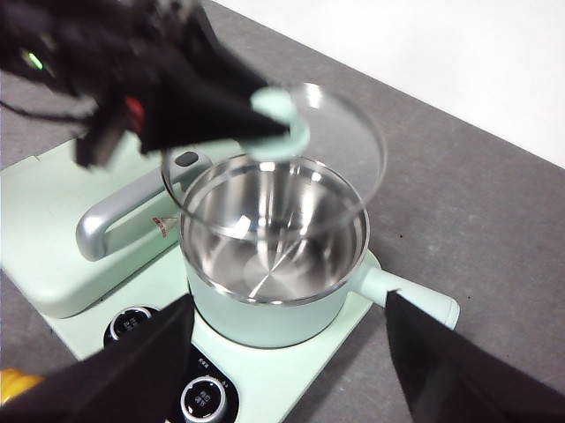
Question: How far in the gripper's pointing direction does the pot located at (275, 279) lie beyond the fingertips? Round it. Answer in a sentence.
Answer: To be level with the pot located at (275, 279), the gripper must still advance 23 cm.

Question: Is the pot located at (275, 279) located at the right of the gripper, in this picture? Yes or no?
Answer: no

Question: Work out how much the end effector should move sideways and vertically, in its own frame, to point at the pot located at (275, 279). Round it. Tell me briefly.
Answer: Go 1 cm to the left and 13 cm down.

